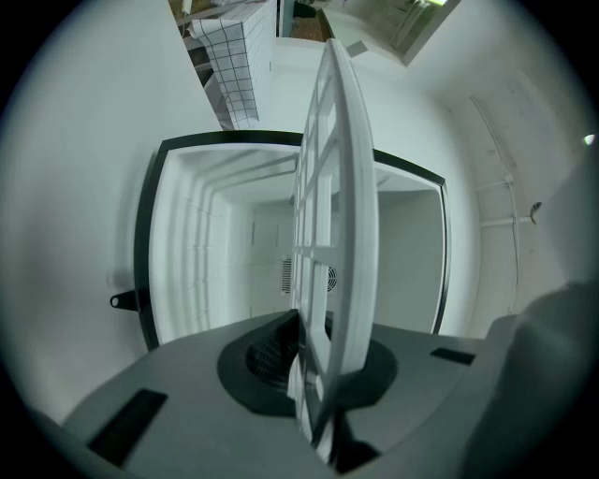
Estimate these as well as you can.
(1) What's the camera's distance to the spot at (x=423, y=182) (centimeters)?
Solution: About 17.5 centimeters.
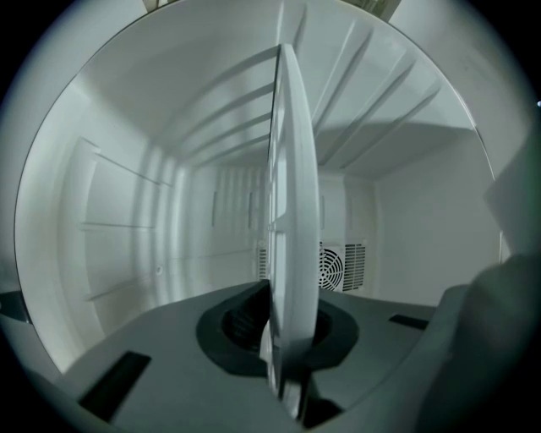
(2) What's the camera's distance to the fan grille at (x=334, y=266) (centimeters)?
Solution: About 19.7 centimeters.
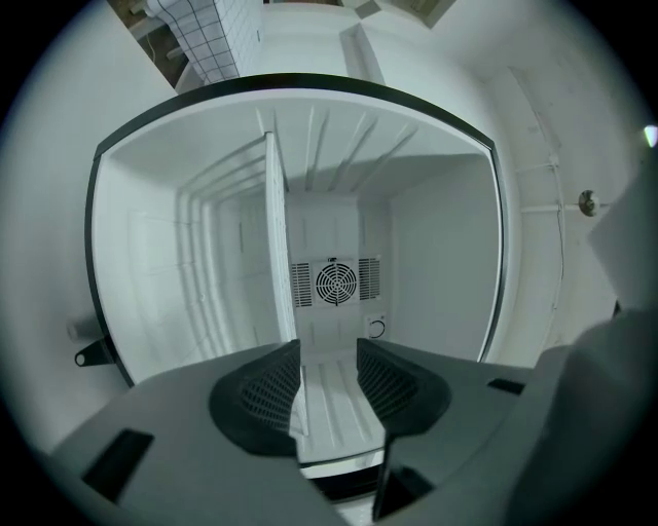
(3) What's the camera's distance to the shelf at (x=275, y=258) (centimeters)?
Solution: About 13.3 centimeters.
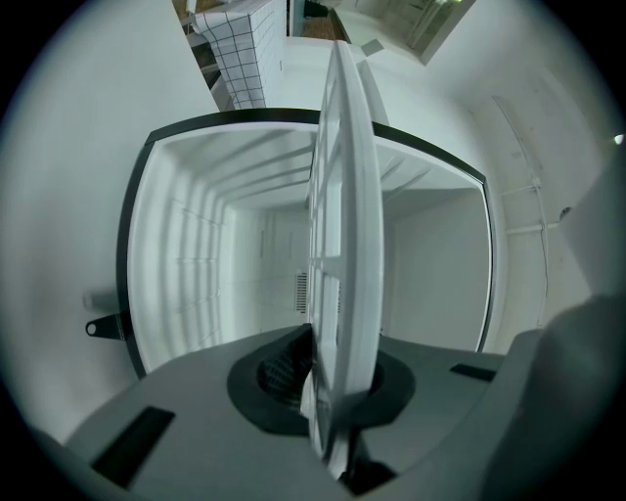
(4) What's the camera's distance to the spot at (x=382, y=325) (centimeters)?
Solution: About 31.8 centimeters.
